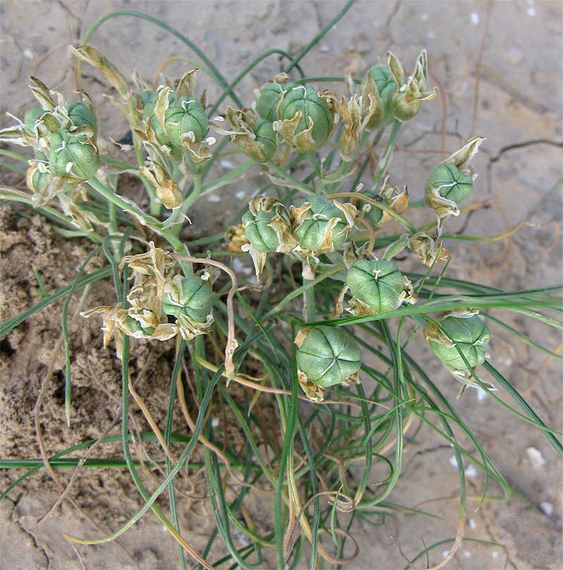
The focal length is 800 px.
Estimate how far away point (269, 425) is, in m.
0.144
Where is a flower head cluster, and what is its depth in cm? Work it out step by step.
Position in the image: (160, 301)
Edges: (83, 315), (212, 284)
Size in pixels = √((212 − 83)² + (315 − 284)²) = 133 px
Actual size ≈ 1.9 cm
Depth = focal length × actual size ÷ size in pixels = 800 × 1.9 ÷ 133 = 11.4 cm
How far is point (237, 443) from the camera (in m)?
0.142
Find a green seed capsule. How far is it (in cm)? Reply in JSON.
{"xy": [328, 356], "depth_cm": 11.2}
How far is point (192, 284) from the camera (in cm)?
11.3
